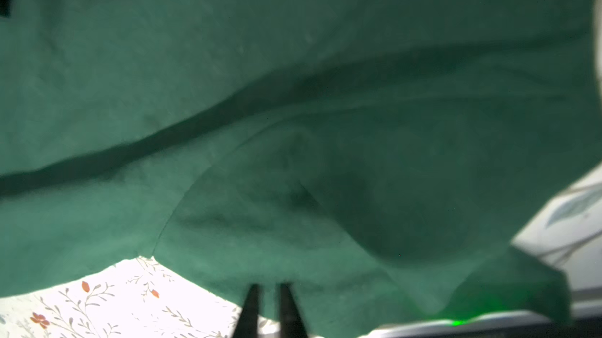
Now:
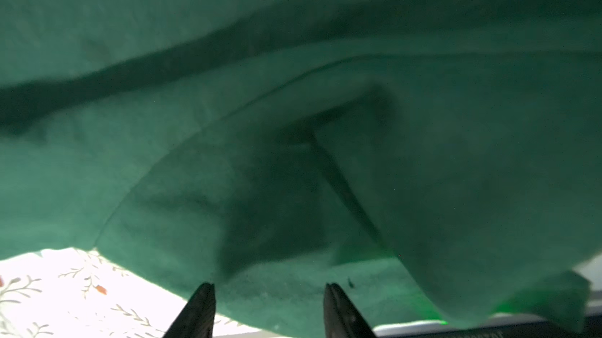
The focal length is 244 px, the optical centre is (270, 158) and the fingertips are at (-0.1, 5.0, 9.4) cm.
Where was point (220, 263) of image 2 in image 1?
[237, 265]
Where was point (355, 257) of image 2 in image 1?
[343, 257]
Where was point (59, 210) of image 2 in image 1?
[129, 230]
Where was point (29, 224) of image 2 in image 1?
[112, 243]
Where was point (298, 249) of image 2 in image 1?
[295, 252]
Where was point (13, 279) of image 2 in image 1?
[96, 285]
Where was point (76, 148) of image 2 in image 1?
[140, 185]
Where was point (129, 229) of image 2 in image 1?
[173, 241]
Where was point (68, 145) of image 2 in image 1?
[136, 183]
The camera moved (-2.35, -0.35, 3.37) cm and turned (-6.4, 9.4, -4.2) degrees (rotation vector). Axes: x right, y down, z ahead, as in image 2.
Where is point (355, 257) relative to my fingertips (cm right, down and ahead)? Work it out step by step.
Same point in image 1: (343, 257)
Lens distortion: small
Corrected for the turn = (343, 257) rotated by (6.4, -9.4, 4.2) degrees = (293, 227)
Parallax in x = 293 - 355 = -62 px
Pixels from centre = 293 - 270 = 23 px
Depth = (focal length * move right - pixels from centre * move ahead) / parallax = (244 * (-2.35) - 23 * 3.37) / (-62) = (-573.4 - 77.51) / (-62) = -650.91 / (-62) = 10.5 cm
Right of the camera ~ 3.7 cm
Down from the camera ~ 4.0 cm
From the fingertips = (right, down, depth) - fingertips = (3.7, 4.0, 10.5) - (-0.1, 5.0, 9.4) = (3.8, -1.0, 1.1) cm
Would closing now pinch that exact spot? maybe
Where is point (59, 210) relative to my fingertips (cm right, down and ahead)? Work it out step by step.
Same point in image 1: (129, 230)
Lens distortion: small, but non-square pixels can throw off triangulation
Depth ~ 10.2 cm
Right of the camera ~ -8.8 cm
Down from the camera ~ 2.0 cm
From the fingertips = (right, down, depth) - fingertips = (-8.8, 2.0, 10.2) - (-0.1, 5.0, 9.4) = (-8.7, -3.0, 0.8) cm
Would closing now pinch that exact spot? no
